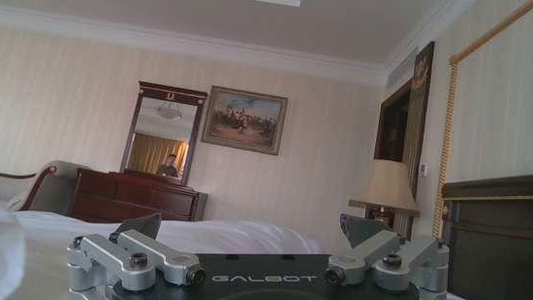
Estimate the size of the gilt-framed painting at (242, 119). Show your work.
Real span ≈ 79.8 cm
Opposite edges: (206, 113), (282, 126)
Apparent span = √((282 - 206)² + (126 - 113)²) = 77 px
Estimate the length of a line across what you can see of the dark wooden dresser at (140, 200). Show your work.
Real span ≈ 118.5 cm
Opposite edges: (75, 194), (203, 206)
Apparent span = √((203 - 75)² + (206 - 194)²) = 129 px
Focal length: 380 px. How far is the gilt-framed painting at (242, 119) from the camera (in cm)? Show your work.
Depth = focal length × real span / apparent span = 380 × 79.8 / 77 = 393.8 cm
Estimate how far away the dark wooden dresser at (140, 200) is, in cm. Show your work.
Depth = focal length × real span / apparent span = 380 × 118.5 / 129 = 349.1 cm
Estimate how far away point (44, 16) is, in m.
4.267
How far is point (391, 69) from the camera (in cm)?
368.2
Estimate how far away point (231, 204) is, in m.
3.776
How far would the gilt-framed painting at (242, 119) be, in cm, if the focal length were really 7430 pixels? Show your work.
Depth = focal length × real span / apparent span = 7430 × 79.8 / 77 = 7700.2 cm
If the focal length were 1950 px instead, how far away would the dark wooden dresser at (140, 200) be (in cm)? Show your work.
Depth = focal length × real span / apparent span = 1950 × 118.5 / 129 = 1791.3 cm
